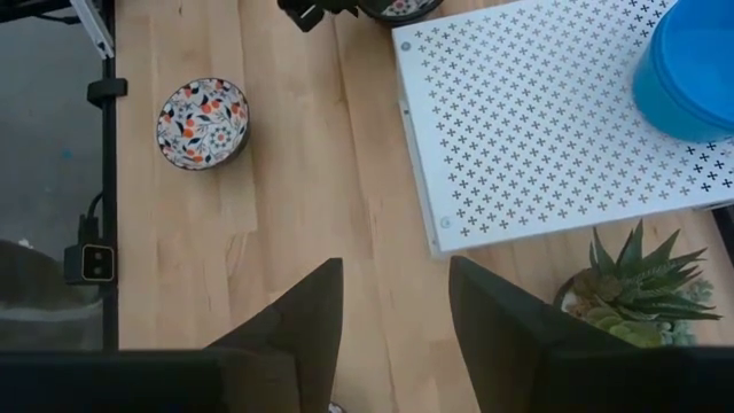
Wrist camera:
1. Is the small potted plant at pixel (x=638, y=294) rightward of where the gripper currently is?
Yep
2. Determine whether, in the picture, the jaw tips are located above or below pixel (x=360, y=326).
Above
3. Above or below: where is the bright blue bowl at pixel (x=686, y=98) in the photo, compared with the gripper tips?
Above
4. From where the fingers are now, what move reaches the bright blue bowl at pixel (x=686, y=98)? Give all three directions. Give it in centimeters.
Right: 22.0 cm, up: 3.8 cm, forward: 17.9 cm
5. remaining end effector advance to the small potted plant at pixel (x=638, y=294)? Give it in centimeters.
About 17.6 cm
